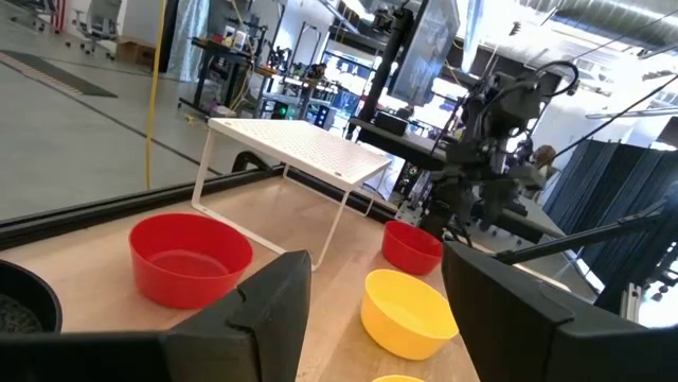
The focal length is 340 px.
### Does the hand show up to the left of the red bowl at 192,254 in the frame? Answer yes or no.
no

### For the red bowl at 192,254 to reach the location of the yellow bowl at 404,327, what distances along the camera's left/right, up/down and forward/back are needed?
right 23.6 cm, down 6.6 cm, back 4.6 cm

